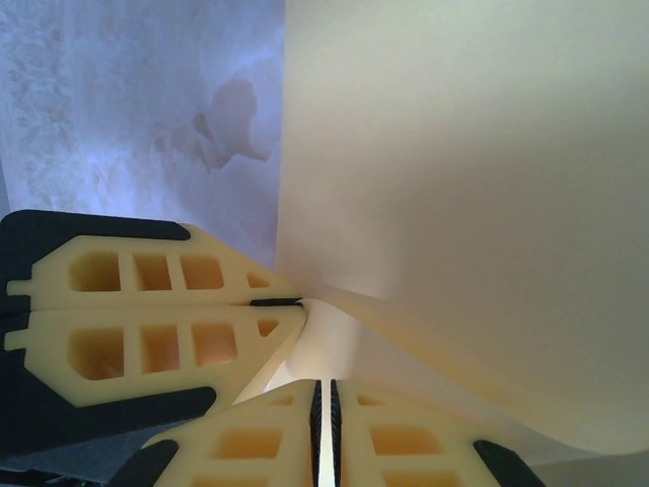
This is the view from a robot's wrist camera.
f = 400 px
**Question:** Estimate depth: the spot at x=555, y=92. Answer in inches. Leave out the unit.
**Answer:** 2.6

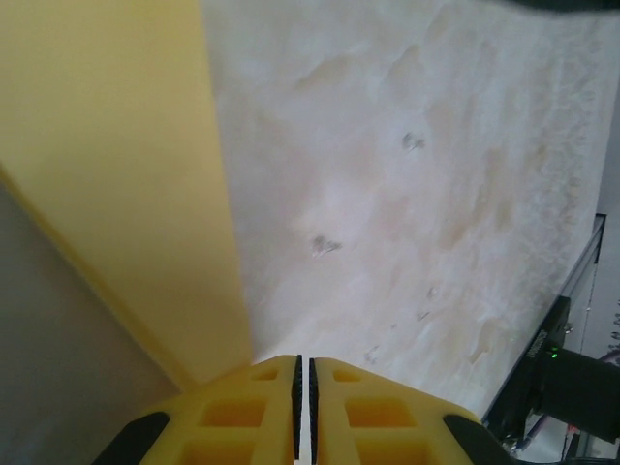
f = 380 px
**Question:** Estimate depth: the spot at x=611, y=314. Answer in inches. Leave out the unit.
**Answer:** 22.5

